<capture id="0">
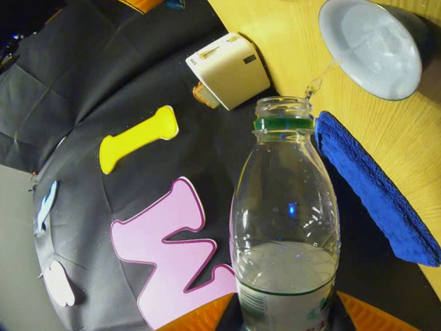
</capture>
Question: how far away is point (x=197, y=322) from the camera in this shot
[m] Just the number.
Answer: 0.094

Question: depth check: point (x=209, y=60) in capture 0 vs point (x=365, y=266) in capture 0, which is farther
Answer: point (x=209, y=60) in capture 0

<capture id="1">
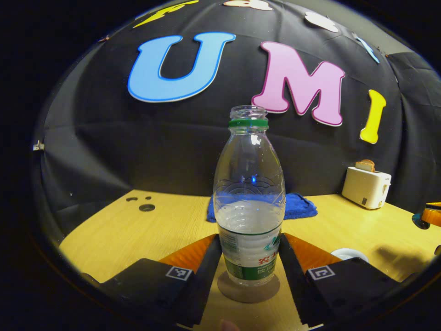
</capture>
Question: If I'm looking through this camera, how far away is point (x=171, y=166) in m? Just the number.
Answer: 0.450

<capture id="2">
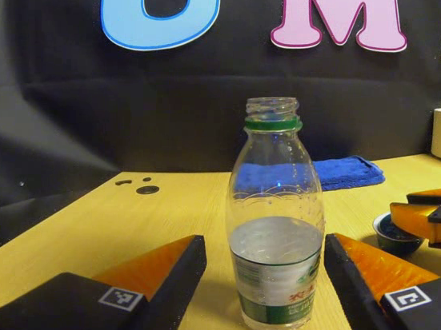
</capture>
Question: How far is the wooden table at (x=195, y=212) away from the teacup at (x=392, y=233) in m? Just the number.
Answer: 0.324

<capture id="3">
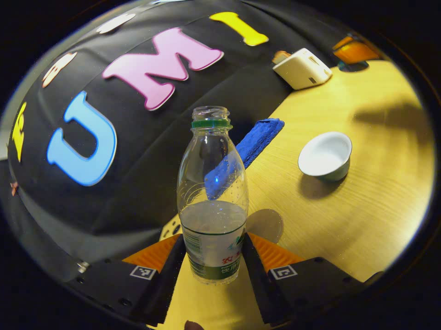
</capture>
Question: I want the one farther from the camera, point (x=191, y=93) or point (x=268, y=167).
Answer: point (x=191, y=93)

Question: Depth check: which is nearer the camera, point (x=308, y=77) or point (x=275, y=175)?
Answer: point (x=275, y=175)

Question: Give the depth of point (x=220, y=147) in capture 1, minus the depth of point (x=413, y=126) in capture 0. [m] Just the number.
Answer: 0.285

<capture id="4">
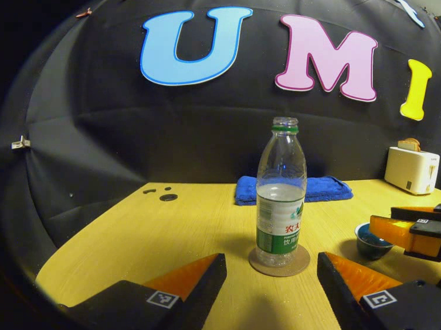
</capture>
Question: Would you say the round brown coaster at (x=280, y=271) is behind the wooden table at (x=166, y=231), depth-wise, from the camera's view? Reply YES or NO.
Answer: NO

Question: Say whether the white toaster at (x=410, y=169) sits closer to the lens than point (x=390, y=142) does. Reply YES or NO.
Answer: YES

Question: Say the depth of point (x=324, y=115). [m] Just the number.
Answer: 0.476

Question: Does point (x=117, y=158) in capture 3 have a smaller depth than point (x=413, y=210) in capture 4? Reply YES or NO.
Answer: NO

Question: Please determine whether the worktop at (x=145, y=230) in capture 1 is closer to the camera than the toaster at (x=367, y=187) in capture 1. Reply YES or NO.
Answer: YES

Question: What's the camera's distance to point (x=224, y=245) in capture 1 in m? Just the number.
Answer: 0.112

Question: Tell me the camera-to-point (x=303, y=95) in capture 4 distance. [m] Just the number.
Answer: 0.459

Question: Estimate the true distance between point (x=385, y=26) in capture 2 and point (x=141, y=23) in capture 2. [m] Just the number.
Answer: 0.563

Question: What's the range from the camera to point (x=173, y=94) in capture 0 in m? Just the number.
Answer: 0.732

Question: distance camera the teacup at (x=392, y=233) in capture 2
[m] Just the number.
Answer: 0.249

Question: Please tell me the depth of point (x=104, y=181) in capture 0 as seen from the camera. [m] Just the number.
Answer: 0.656

